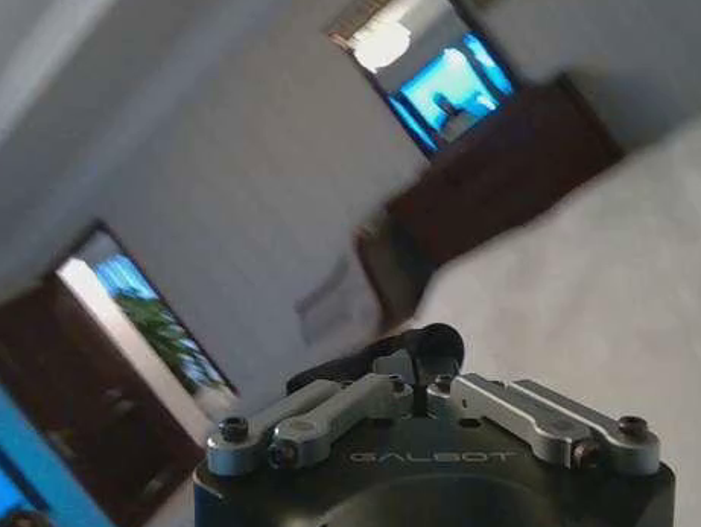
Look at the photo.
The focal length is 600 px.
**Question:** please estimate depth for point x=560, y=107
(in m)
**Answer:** Roughly 2.75m.

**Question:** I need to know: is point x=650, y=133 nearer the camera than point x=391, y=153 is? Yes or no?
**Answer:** Yes.

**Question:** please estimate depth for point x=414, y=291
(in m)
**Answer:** Approximately 3.40m.

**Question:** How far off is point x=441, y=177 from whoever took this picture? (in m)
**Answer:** Somewhere near 3.06m.

